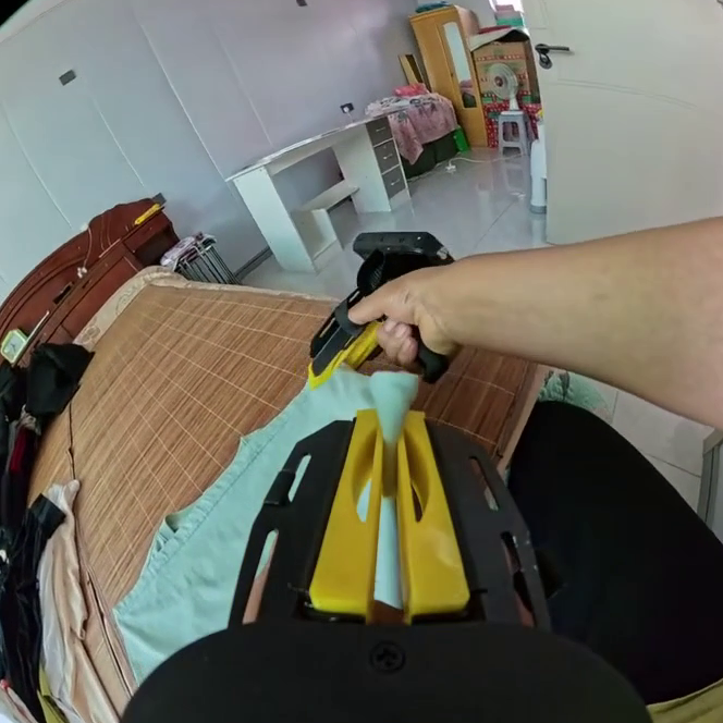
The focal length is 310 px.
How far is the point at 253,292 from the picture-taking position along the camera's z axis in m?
1.098

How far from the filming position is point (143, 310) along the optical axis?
172.1 centimetres

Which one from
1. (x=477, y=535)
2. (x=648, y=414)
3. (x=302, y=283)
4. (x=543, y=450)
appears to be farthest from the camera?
(x=302, y=283)

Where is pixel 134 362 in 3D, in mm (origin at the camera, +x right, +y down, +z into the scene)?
(-1055, -42, 1229)

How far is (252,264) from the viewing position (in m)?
3.225

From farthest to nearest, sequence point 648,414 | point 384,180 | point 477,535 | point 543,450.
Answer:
point 384,180
point 648,414
point 543,450
point 477,535

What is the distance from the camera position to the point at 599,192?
57.15 inches

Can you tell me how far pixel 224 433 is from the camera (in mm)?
665

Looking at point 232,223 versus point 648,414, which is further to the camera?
point 232,223

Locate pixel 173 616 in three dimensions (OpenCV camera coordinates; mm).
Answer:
(-366, 443, 374)

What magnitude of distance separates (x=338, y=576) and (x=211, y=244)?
2913mm

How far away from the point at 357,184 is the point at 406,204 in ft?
1.924

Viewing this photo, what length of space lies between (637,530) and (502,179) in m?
4.142

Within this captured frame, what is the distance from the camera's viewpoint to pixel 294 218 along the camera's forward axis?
259.6 cm

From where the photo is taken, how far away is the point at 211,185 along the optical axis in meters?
2.777

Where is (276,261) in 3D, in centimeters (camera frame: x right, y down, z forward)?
(-90.2, -106.7, 316.8)

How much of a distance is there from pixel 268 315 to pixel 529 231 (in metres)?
2.322

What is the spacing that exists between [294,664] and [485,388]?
0.488 m

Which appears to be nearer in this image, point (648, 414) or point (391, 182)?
point (648, 414)

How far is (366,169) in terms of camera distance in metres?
2.989

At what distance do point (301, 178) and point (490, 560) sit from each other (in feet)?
13.120

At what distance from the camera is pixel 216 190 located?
9.261ft

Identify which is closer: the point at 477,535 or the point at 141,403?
the point at 477,535
